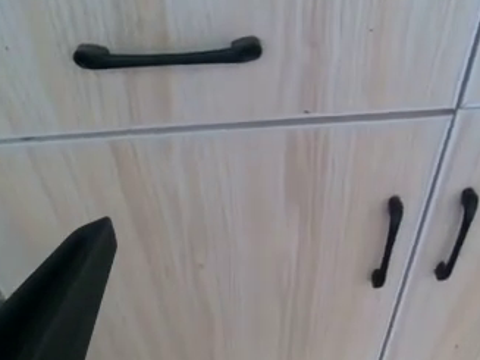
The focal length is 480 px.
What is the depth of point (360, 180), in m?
0.461
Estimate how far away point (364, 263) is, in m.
0.567
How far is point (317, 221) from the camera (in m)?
0.501
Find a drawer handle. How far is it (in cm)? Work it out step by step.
Pixel: (166, 53)
Edges: (72, 58), (261, 48)
Span in pixels = √((261 − 72)² + (58 − 48)²) = 189 px
Physical span ≈ 13.2 cm
Depth = focal length × physical span / span in pixels = 480 × 13.2 / 189 = 33.5 cm
